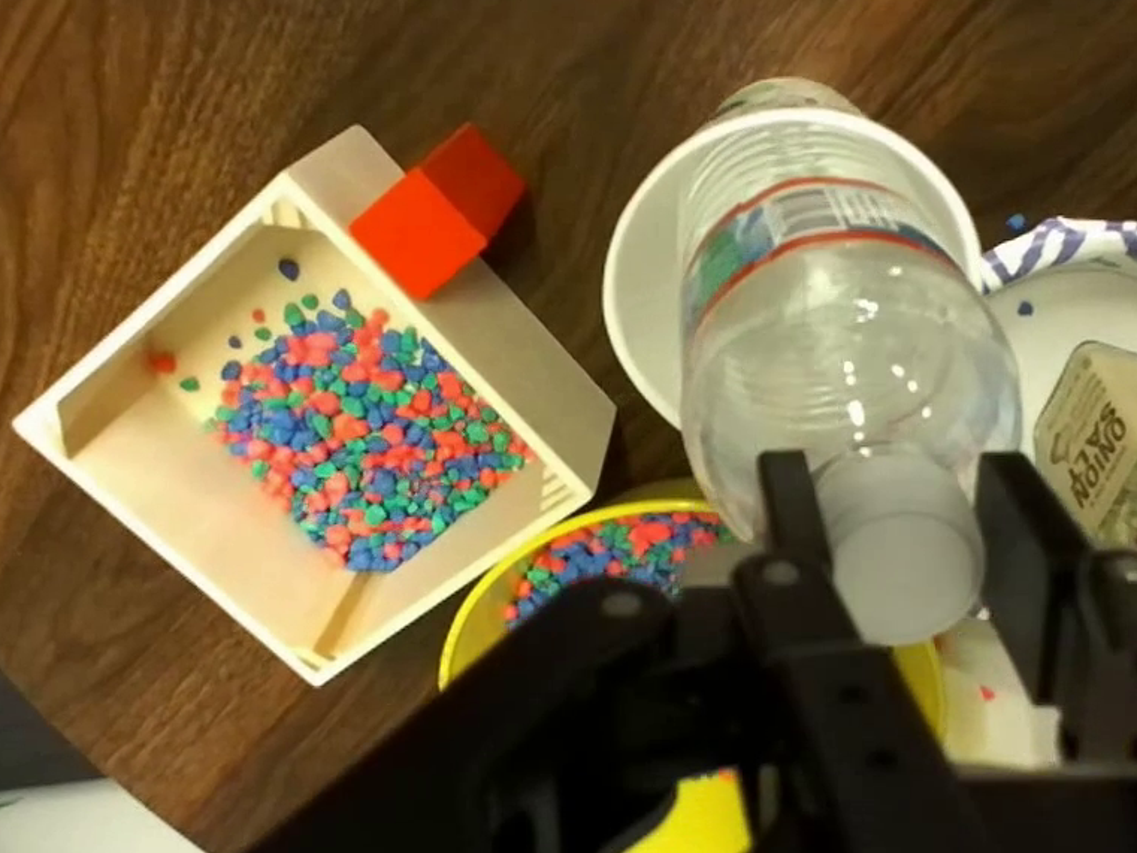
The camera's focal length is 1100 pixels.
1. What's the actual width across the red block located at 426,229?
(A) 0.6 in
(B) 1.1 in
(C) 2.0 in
B
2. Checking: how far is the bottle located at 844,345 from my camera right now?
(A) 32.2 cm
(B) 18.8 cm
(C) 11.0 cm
B
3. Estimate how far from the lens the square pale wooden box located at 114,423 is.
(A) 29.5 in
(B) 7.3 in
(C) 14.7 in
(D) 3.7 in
C
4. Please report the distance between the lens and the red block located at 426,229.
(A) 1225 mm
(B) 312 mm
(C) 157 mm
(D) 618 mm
B
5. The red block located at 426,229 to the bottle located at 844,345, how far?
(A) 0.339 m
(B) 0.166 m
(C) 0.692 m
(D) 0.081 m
B
